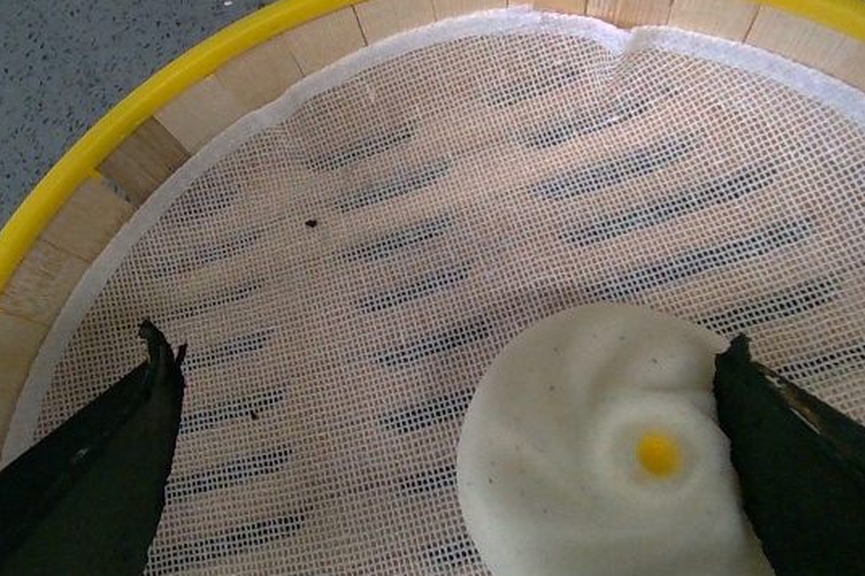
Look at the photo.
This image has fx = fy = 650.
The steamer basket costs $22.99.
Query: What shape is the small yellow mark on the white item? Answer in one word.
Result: Round
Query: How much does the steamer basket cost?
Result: The steamer basket costs $22.99.
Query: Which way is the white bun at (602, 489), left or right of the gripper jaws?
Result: right
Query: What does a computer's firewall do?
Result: Blocks unwanted network traffic
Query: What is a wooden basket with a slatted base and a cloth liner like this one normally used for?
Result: Steaming food
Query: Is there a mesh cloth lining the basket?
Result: Yes, a mesh cloth lines the basket.
